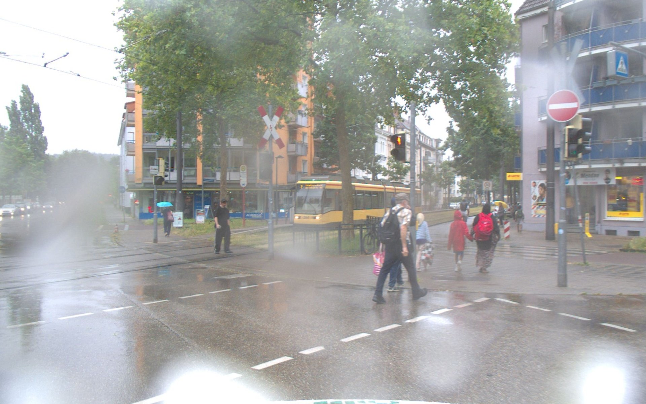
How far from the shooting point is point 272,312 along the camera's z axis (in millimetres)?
8153

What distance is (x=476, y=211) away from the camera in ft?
36.3

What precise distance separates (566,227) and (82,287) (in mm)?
28234

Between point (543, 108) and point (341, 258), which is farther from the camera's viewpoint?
point (341, 258)

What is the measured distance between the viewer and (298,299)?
9.32m

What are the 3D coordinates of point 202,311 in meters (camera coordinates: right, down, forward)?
(-1.92, 1.64, 8.32)

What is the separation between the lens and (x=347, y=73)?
1358 cm

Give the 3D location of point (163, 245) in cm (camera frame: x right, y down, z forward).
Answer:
(-713, 193, 2354)

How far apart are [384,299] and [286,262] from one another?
7.34 m

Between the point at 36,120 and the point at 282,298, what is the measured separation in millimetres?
27734

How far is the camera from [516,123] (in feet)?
35.8

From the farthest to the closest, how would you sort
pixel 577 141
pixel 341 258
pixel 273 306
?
pixel 577 141, pixel 341 258, pixel 273 306

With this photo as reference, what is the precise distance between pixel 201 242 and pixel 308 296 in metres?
16.0

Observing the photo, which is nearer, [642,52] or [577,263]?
[642,52]

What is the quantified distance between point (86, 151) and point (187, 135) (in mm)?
6340

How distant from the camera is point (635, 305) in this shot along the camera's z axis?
8492 mm

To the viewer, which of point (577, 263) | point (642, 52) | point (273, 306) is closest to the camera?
point (273, 306)

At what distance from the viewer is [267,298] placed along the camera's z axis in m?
9.41

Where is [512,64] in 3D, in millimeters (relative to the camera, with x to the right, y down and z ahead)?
(3631, -2524, 10694)

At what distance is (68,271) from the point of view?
1273 inches

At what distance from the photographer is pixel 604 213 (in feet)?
92.6

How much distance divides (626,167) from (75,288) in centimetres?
3106

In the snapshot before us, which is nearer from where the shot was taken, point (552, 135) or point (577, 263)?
point (552, 135)
